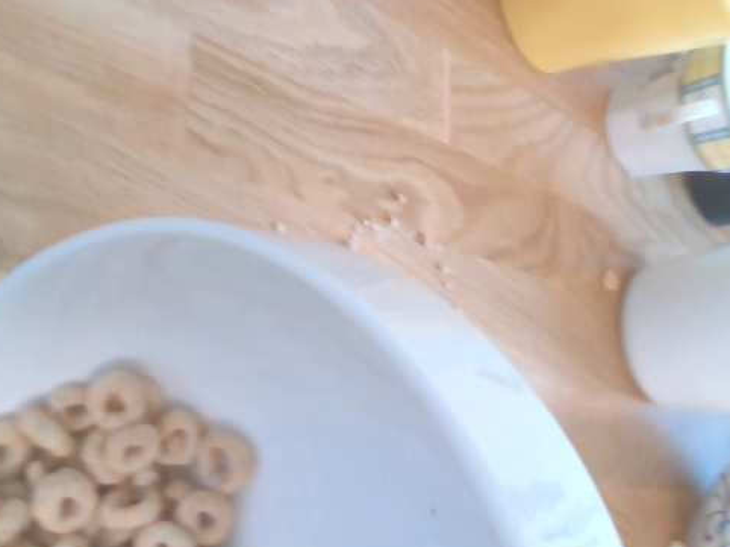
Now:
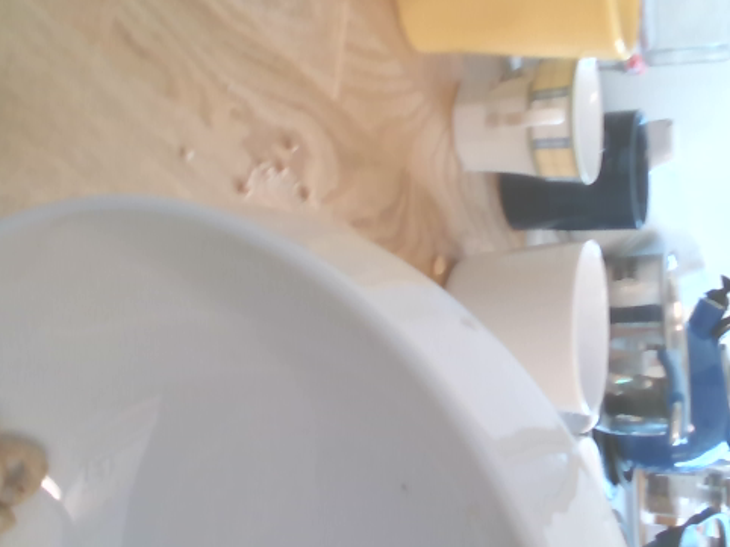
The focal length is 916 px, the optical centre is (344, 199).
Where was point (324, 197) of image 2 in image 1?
[447, 238]
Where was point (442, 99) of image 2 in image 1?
[589, 111]
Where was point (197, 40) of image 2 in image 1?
[276, 125]
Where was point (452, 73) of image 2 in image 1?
[599, 83]
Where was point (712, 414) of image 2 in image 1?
out of view
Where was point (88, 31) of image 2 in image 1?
[161, 145]
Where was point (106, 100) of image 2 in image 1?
[188, 200]
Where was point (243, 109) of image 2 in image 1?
[336, 176]
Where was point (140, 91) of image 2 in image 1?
[221, 184]
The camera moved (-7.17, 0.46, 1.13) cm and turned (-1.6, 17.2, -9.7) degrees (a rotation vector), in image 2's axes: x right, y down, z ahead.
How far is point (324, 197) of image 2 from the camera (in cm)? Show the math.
In image 1: (447, 238)
Lens distortion: small
Without the rotation = (447, 238) rotated by (1.6, -17.2, 9.7) degrees = (165, 206)
Parallax in x = 165 − 324 = -159 px
Pixels from centre = 165 − 344 = -179 px
Depth = (focal length × move right − pixels from centre × move ahead) / parallax = (916 × (-7.17) − (-179) × 1.13) / (-159) = (-6567.72 − (-202.27)) / (-159) = -6365.45 / (-159) = 40.0 cm
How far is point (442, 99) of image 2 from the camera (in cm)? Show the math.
In image 1: (589, 111)
Lens distortion: small
Without the rotation = (589, 111) rotated by (1.6, -17.2, 9.7) degrees = (323, 107)
Parallax in x = 323 − 442 = -119 px
Pixels from centre = 323 − 344 = -21 px
Depth = (focal length × move right − pixels from centre × move ahead) / parallax = (916 × (-7.17) − (-21) × 1.13) / (-119) = (-6567.72 − (-23.73)) / (-119) = -6543.99 / (-119) = 55.0 cm
